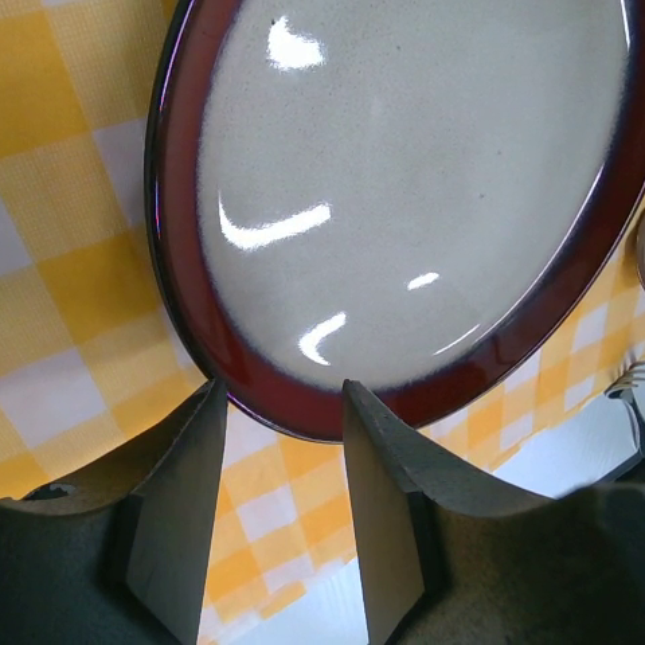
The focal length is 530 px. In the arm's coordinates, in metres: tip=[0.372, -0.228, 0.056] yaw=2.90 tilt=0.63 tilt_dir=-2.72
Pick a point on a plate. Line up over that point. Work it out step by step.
Plate: pixel (394, 187)
Going straight down, the gripper lands at: (245, 351)
Gap right in the picture ≈ 0.055 m
Gap up in the picture ≈ 0.045 m
Picture right, in the arm's axes = (cos(yaw), sin(yaw)) = (cos(2.90), sin(2.90)) = (-0.971, 0.239)
Picture up, in the arm's axes = (-sin(yaw), cos(yaw)) = (-0.239, -0.971)
Move = gap right · picture right + gap up · picture up = 0.055 · (-0.971, 0.239) + 0.045 · (-0.239, -0.971) = (-0.064, -0.031) m
Goal = tip + move = (0.372, -0.228) + (-0.064, -0.031) = (0.308, -0.259) m
Length of the move = √((-0.064)² + (-0.031)²) = 0.071 m
Lined up before the move (within 0.02 m)? 0.071 ≥ 0.02, so no
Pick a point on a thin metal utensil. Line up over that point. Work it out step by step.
Thin metal utensil: pixel (621, 390)
Going straight down, the gripper lands at: (245, 351)
Gap right in the picture ≈ 0.275 m
Gap up in the picture ≈ -0.118 m
Picture right, in the arm's axes = (cos(yaw), sin(yaw)) = (cos(2.90), sin(2.90)) = (-0.971, 0.239)
Picture up, in the arm's axes = (-sin(yaw), cos(yaw)) = (-0.239, -0.971)
Move = gap right · picture right + gap up · picture up = 0.275 · (-0.971, 0.239) + (-0.118) · (-0.239, -0.971) = (-0.239, 0.180) m
Goal = tip + move = (0.372, -0.228) + (-0.239, 0.180) = (0.133, -0.048) m
Length of the move = √((-0.239)² + 0.180²) = 0.299 m
Lined up before the move (within 0.02 m)? 0.299 ≥ 0.02, so no
